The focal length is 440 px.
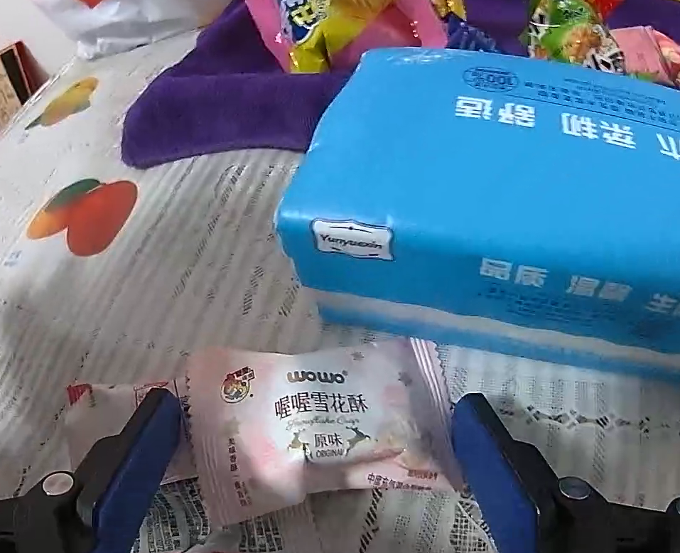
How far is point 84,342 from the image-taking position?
158mm

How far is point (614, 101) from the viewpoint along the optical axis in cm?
10.1

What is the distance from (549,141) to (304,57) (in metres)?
0.132

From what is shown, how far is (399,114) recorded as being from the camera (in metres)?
0.110

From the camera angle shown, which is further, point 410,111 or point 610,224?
point 410,111

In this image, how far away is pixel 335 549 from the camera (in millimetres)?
103

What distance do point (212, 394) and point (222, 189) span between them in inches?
4.37

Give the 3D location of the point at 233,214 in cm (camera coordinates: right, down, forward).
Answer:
(-4.6, -2.7, 18.4)

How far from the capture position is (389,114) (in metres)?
0.111

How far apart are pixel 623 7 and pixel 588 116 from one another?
24.5cm

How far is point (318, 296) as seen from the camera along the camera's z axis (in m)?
0.127

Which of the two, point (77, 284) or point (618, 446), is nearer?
point (618, 446)

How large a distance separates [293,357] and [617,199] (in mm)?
91

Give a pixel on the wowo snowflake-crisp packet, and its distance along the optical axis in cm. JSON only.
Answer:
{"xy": [321, 432], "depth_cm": 10.1}

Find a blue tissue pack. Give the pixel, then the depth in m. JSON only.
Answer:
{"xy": [557, 217], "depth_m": 0.086}

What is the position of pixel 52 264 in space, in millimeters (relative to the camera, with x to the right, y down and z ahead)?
(-147, -7, 189)

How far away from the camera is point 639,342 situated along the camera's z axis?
9.5 centimetres

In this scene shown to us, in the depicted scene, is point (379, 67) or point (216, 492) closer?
point (216, 492)

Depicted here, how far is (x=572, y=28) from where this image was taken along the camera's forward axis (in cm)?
15.5
